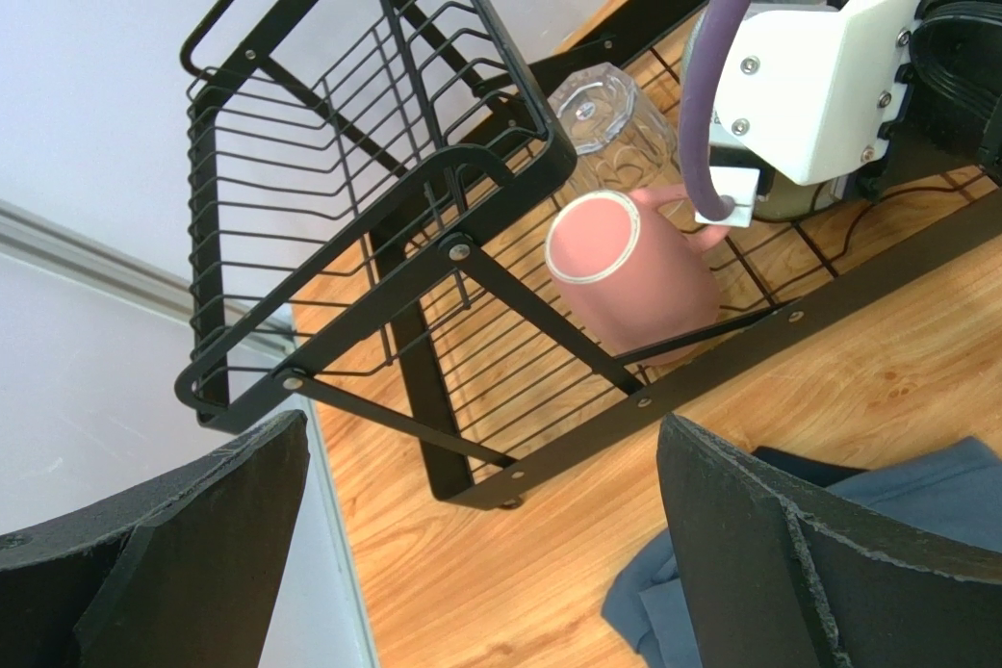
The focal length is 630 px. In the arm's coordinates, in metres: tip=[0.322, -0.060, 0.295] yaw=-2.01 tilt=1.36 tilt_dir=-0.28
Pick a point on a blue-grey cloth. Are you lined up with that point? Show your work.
Blue-grey cloth: pixel (958, 494)
Spot straight below the gripper: (771, 556)
Error right in the picture ~ 0.094 m
Error up in the picture ~ 0.019 m
Picture right, in the arm's axes = (cos(yaw), sin(yaw)) = (cos(-2.01), sin(-2.01)) = (-0.425, -0.905)
Picture up, in the arm's axes = (-sin(yaw), cos(yaw)) = (0.905, -0.425)
Move = error right * picture right + error up * picture up = 0.094 * (-0.425, -0.905) + 0.019 * (0.905, -0.425) = (-0.023, -0.093) m
Target = tip + move = (0.322, -0.060) + (-0.023, -0.093) = (0.299, -0.153) m
Length of the move = sqrt((-0.023)**2 + (-0.093)**2) = 0.096 m
Lined up (within 0.02 m)? 0.096 >= 0.02, so no
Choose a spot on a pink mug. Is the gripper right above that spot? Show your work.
Pink mug: pixel (628, 268)
Spot straight below the gripper: (771, 556)
Error right in the picture ~ -0.020 m
Error up in the picture ~ 0.133 m
Picture right, in the arm's axes = (cos(yaw), sin(yaw)) = (cos(-2.01), sin(-2.01)) = (-0.425, -0.905)
Picture up, in the arm's axes = (-sin(yaw), cos(yaw)) = (0.905, -0.425)
Move = error right * picture right + error up * picture up = -0.020 * (-0.425, -0.905) + 0.133 * (0.905, -0.425) = (0.129, -0.038) m
Target = tip + move = (0.322, -0.060) + (0.129, -0.038) = (0.451, -0.098) m
Length of the move = sqrt(0.129**2 + (-0.038)**2) = 0.134 m
Lined up (within 0.02 m)? 0.134 >= 0.02, so no
